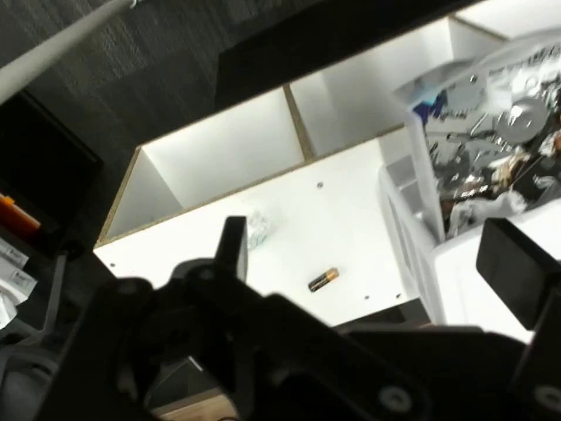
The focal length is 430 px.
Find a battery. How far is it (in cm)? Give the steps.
Location: (323, 279)
Endpoints: (309, 289), (338, 270)
Size in the image = sqrt((338 - 309)**2 + (289 - 270)**2) = 35 px
Real size ~ 4.8 cm
Depth = focal length * real size / size in the image = 430 * 4.8 / 35 = 59.0 cm
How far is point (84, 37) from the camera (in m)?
0.83
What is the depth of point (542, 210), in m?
0.36
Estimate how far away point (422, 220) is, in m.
0.40
